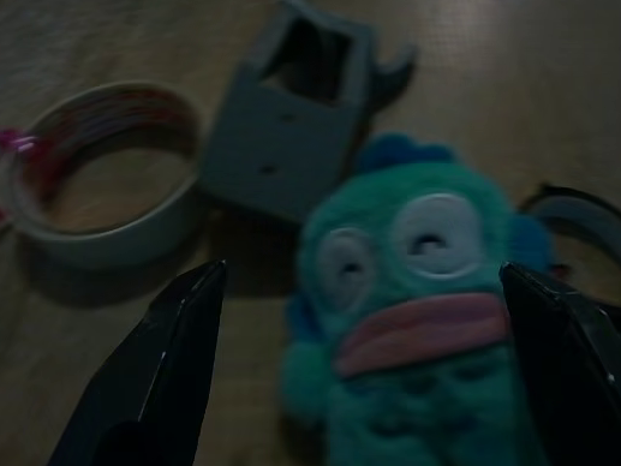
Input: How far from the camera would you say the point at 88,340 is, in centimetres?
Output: roughly 17.5 centimetres
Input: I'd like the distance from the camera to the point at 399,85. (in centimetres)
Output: roughly 22.3 centimetres
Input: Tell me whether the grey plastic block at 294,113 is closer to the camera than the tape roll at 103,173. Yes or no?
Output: yes
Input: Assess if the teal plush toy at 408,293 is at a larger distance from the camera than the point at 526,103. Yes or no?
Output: no
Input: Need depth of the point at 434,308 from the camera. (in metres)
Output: roughly 0.117 metres
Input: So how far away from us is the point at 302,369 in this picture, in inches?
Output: roughly 5.3 inches
